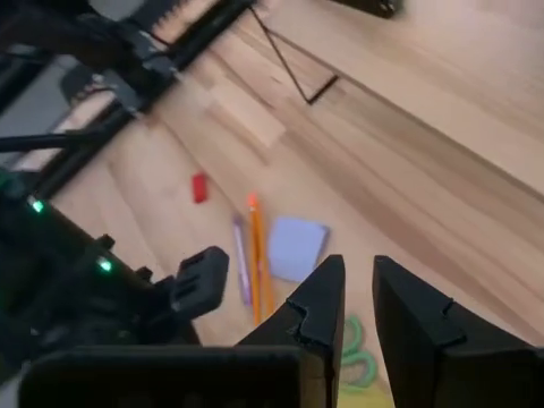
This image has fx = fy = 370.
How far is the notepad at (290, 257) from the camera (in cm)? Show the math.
Real size ~ 7.5 cm
Edges: (284, 278), (303, 220)
Size in pixels = sqrt((303 - 284)**2 + (278 - 220)**2) = 61 px
Distance = focal length * real size / size in pixels = 370 * 7.5 / 61 = 45.5 cm
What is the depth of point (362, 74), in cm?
34.4
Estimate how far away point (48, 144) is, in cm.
63.6
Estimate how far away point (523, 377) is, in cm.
4.0
